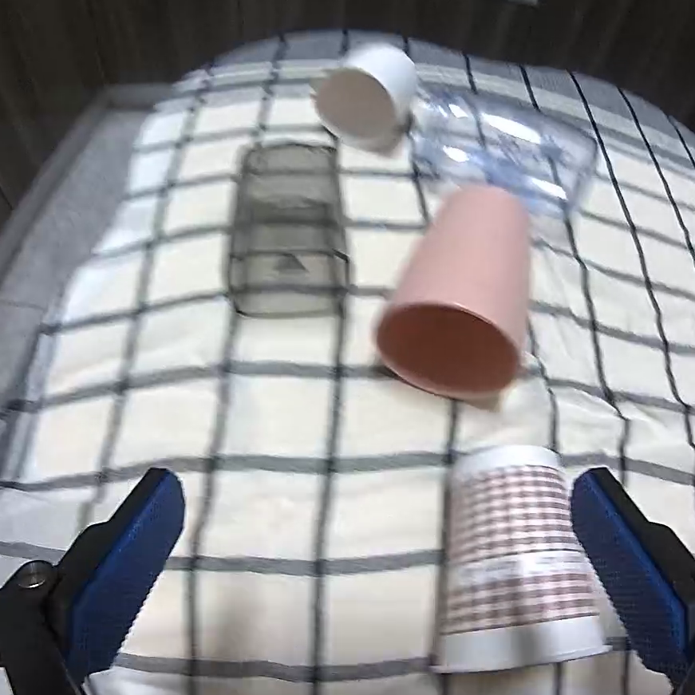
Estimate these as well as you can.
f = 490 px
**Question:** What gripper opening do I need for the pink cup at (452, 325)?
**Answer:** The estimated width of the pink cup at (452, 325) is 6.3 cm.

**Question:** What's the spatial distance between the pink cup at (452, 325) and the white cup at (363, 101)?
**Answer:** The real-world distance between the pink cup at (452, 325) and the white cup at (363, 101) is approximately 19.3 cm.

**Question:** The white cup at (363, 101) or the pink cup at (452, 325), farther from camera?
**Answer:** From the camera's viewpoint, the farther of the white cup at (363, 101) and the pink cup at (452, 325) is the white cup.

